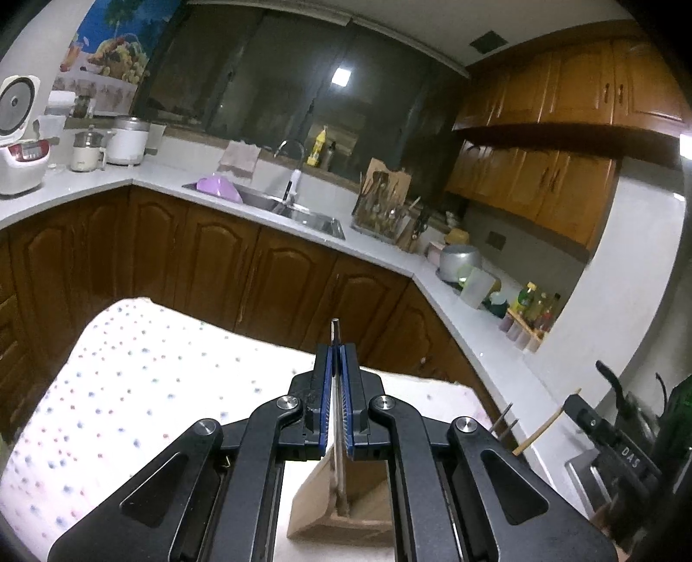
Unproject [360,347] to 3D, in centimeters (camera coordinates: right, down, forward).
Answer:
(14.7, 33.2, 137.4)

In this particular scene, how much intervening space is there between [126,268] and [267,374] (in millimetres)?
1216

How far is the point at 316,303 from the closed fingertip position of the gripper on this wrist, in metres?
1.126

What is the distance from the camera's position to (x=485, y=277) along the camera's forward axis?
1060 millimetres

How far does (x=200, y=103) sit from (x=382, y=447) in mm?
2088

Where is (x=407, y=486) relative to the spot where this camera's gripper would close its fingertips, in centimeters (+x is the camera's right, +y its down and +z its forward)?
(1.6, 0.9, -8.7)

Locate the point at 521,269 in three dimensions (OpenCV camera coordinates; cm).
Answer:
(99.9, -7.5, 115.5)

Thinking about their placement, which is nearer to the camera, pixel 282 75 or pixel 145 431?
pixel 145 431

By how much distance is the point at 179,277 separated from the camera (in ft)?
3.784

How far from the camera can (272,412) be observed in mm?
71

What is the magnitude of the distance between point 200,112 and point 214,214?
3.469ft

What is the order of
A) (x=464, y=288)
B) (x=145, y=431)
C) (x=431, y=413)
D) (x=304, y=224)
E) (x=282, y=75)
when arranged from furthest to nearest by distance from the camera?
(x=282, y=75)
(x=304, y=224)
(x=464, y=288)
(x=431, y=413)
(x=145, y=431)

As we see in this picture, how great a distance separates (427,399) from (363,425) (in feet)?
1.636

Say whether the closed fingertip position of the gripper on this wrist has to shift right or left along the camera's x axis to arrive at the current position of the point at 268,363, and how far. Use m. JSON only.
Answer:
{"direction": "left", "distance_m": 0.108}

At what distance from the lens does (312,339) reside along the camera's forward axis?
133.7cm

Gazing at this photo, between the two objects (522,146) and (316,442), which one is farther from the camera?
(522,146)

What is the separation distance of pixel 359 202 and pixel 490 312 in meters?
0.903

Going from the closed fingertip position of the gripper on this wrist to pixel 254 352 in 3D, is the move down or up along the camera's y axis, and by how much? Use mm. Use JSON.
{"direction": "down", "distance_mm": 83}

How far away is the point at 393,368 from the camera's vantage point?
3.589ft

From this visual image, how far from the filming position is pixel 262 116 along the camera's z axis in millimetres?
1482

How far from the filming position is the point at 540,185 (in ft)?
2.675

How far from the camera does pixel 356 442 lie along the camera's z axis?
64mm

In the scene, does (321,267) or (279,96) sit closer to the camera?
(321,267)

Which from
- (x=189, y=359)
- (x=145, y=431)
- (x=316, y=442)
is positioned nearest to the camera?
(x=316, y=442)

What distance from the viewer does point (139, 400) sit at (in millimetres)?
261

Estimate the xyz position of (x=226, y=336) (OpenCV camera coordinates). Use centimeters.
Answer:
(-18.9, 9.3, 44.5)

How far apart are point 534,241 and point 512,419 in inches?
42.24
